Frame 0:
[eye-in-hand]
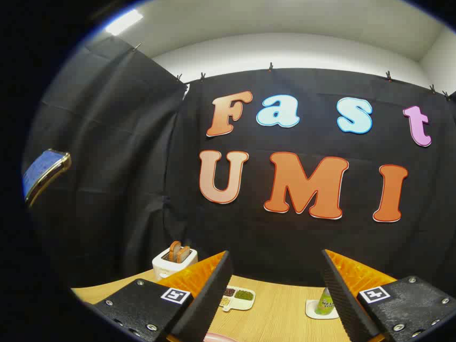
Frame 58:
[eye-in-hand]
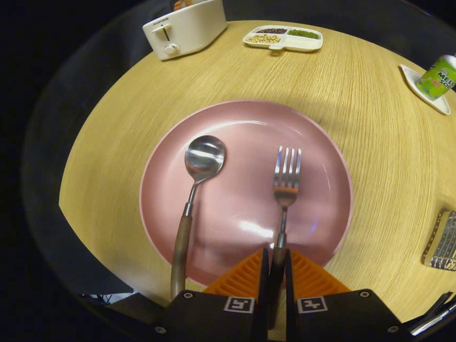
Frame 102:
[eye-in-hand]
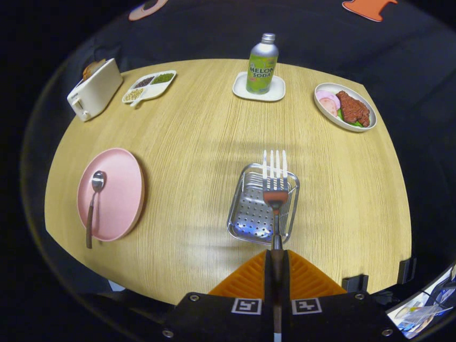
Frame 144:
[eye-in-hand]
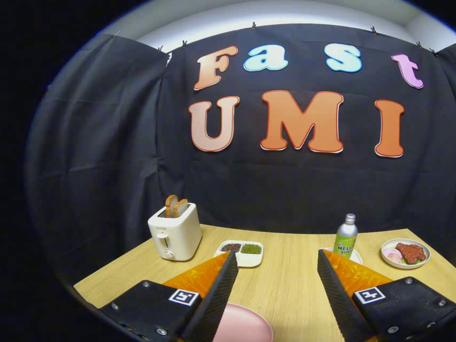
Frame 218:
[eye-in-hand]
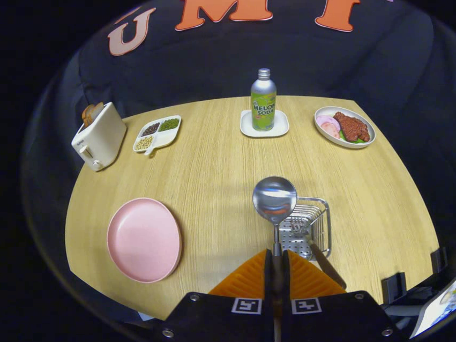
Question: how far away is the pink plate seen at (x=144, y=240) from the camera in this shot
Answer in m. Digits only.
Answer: 0.324

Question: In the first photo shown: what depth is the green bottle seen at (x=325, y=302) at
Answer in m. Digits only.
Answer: 0.329

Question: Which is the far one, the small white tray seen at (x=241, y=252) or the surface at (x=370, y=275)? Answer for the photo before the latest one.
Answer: small white tray seen at (x=241, y=252)

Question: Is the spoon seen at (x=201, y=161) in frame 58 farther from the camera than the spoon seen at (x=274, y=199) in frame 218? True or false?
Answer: True

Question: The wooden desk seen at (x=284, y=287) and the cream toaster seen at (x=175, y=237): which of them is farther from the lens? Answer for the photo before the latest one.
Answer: cream toaster

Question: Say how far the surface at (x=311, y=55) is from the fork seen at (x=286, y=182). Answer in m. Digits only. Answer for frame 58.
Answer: 0.301

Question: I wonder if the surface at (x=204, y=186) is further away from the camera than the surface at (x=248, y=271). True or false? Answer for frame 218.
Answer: True

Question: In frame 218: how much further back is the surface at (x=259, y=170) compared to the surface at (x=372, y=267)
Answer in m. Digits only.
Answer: 0.201

